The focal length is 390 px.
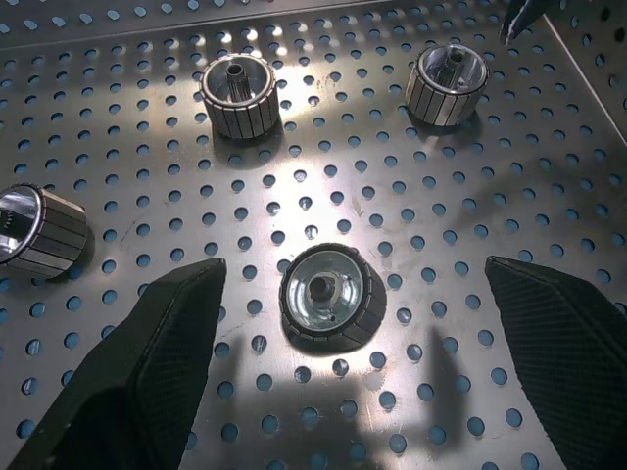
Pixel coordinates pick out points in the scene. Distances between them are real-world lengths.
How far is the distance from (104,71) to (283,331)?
0.563ft

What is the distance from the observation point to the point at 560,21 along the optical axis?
0.21 metres

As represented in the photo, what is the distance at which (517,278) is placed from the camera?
3.52 inches

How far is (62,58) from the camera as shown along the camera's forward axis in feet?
0.69

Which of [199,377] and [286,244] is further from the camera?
[286,244]

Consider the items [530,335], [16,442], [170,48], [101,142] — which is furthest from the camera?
[170,48]

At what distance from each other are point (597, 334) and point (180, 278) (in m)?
0.08

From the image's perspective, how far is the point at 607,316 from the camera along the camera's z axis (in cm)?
6.7

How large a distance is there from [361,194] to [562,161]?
101 mm

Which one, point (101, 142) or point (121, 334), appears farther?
point (101, 142)

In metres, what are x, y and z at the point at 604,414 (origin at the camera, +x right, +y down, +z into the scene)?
(0.048, 0.029, 0.062)

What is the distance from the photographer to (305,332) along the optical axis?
0.13m

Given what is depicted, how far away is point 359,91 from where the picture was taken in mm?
201

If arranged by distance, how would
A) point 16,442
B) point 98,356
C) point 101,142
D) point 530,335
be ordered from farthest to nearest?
1. point 101,142
2. point 16,442
3. point 530,335
4. point 98,356

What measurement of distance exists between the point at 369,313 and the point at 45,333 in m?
0.13

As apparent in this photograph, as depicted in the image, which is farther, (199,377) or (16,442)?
(16,442)

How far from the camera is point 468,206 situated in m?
0.17

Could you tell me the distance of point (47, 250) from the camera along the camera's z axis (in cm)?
14.4

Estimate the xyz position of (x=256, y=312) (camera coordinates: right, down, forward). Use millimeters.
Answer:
(-24, 30, 155)

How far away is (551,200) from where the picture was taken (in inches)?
6.90

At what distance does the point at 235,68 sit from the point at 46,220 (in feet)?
0.33

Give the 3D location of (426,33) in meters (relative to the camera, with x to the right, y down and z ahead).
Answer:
(0.064, -0.117, 0.218)

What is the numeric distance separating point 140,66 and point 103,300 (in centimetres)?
13.1
